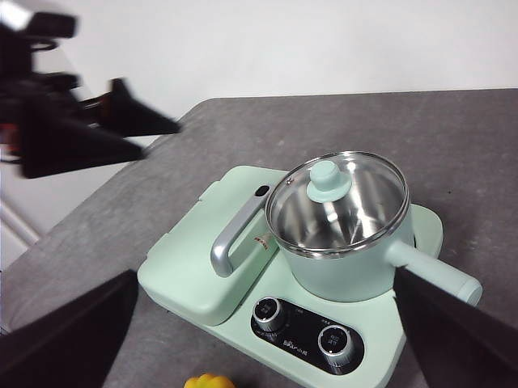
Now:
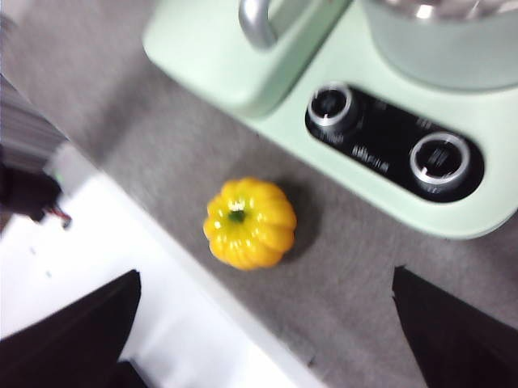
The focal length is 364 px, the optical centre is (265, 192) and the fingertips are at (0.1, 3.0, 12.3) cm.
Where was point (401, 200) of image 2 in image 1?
[316, 375]
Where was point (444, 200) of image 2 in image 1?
[343, 373]
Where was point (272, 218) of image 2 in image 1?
out of view
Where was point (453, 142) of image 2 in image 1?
[341, 329]
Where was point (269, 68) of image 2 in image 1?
[227, 287]
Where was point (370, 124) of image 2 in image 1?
[293, 324]
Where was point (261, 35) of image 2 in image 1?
[224, 266]
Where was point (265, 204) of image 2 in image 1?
out of view
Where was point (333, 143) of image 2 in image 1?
[270, 340]
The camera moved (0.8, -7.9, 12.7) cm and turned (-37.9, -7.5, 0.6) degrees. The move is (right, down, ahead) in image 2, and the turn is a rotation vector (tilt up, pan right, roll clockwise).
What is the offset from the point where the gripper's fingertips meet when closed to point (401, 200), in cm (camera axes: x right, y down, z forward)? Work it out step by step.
Same point in image 1: (316, 375)
Lens distortion: small
Without the rotation = (316, 375) rotated by (37.9, 7.5, -0.6) degrees = (361, 120)
Parallax in y = 120 - 200 = -80 px
Pixels from centre = 120 - 192 = -72 px
Depth = (focal length * move down - pixels from centre * move ahead) / parallax = (364 * (-7.9) - (-72) * 12.7) / (-80) = (-2875.6 - (-914.4)) / (-80) = -1961.2 / (-80) = 24.5 cm
Right of the camera = (x - centre x) * depth / focal length = (401 - 265) * 24.5 / 364 = 9.2 cm
Down from the camera = (y - centre y) * depth / focal length = (200 - 192) * 24.5 / 364 = 0.5 cm
Offset = (right, down, depth) - fingertips = (9.2, 0.5, 24.5) - (0.1, 3.0, 12.3) = (9.1, -2.5, 12.2) cm
Is that point where the fingertips would close? no
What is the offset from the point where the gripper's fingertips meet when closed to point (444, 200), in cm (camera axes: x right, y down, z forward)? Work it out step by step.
Same point in image 1: (343, 373)
Lens distortion: small
Without the rotation = (343, 373) rotated by (37.9, 7.5, -0.6) degrees = (387, 118)
Parallax in y = 118 - 200 = -82 px
Pixels from centre = 118 - 192 = -74 px
Depth = (focal length * move down - pixels from centre * move ahead) / parallax = (364 * (-7.9) - (-74) * 12.7) / (-82) = (-2875.6 - (-939.8)) / (-82) = -1935.8 / (-82) = 23.6 cm
Right of the camera = (x - centre x) * depth / focal length = (444 - 265) * 23.6 / 364 = 11.6 cm
Down from the camera = (y - centre y) * depth / focal length = (200 - 192) * 23.6 / 364 = 0.5 cm
Offset = (right, down, depth) - fingertips = (11.6, 0.5, 23.6) - (0.1, 3.0, 12.3) = (11.5, -2.5, 11.3) cm
Is that point where the fingertips would close? no
